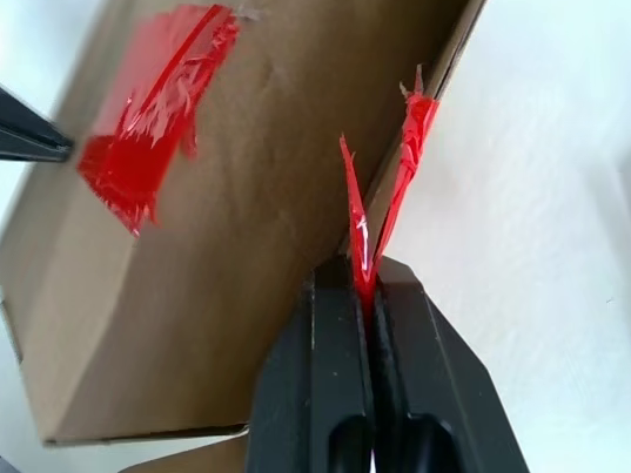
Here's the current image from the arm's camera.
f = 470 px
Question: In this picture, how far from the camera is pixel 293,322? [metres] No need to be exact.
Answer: 0.07 m

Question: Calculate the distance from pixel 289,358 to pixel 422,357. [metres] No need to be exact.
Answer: 0.02 m

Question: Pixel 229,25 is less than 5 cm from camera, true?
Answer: no

